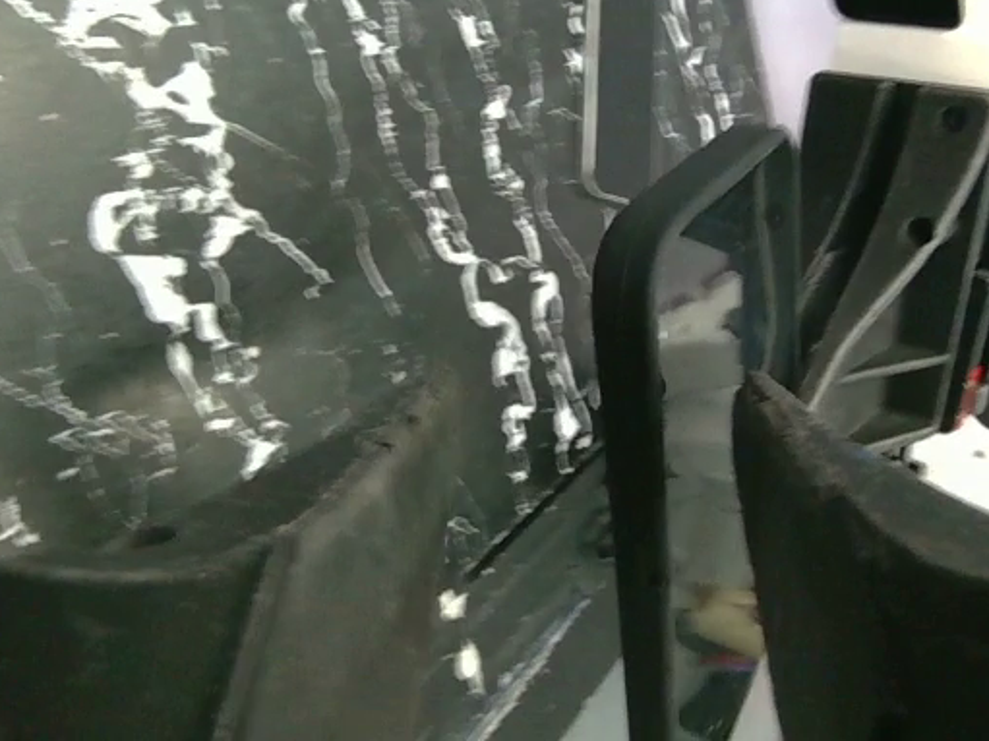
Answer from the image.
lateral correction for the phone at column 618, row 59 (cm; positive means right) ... 1.0
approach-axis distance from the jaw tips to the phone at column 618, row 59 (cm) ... 35.3
